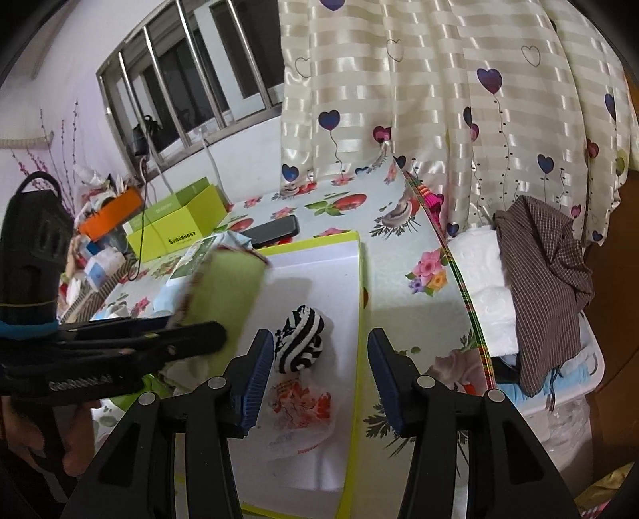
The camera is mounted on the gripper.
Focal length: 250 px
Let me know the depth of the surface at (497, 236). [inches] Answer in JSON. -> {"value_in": 16.0}
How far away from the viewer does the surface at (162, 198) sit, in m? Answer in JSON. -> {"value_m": 0.683}
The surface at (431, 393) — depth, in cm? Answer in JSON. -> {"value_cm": 6.7}
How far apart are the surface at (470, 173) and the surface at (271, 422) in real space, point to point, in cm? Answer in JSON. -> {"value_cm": 54.9}
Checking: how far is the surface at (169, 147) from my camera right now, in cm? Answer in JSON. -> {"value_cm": 59.5}
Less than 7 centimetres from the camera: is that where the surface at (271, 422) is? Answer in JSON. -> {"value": false}
